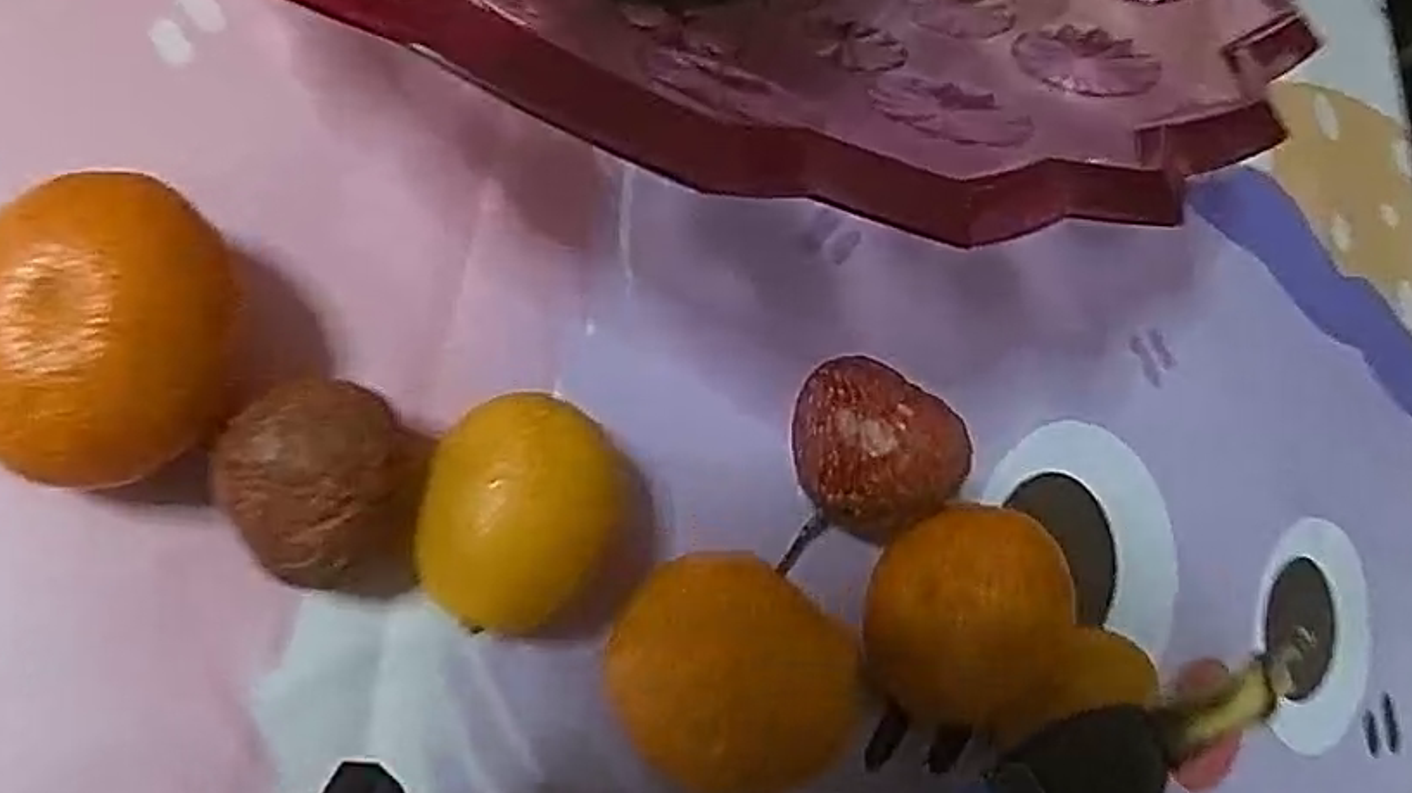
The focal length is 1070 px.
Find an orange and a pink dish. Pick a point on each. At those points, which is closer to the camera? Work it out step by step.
Orange: pixel (730, 678), depth ≈ 15.2 cm
Pink dish: pixel (1110, 73), depth ≈ 17.7 cm
Comparison: 15.2 < 17.7
Closer: orange
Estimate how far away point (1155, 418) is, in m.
0.240
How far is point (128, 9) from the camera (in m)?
0.156
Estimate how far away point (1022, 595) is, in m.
0.175
